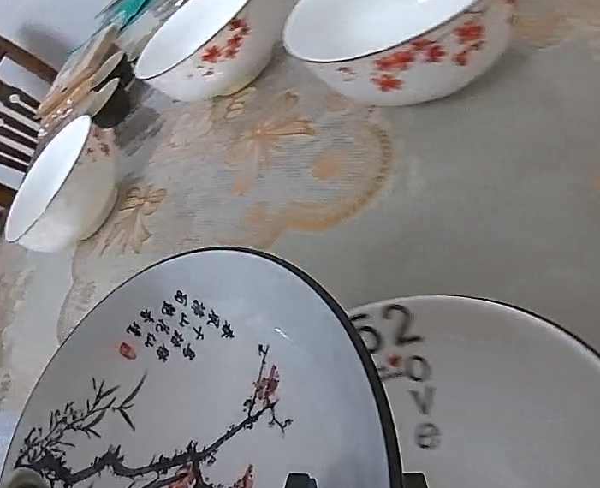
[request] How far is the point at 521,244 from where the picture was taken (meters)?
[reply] 0.202 m, roughly.
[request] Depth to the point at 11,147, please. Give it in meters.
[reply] The depth is 1.089 m.
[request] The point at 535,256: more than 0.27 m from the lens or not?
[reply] No.
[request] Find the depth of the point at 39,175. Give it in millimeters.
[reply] It's 466 mm away.
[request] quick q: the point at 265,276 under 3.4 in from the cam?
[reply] No.
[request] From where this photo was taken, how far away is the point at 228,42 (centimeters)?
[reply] Roughly 35.1 cm.
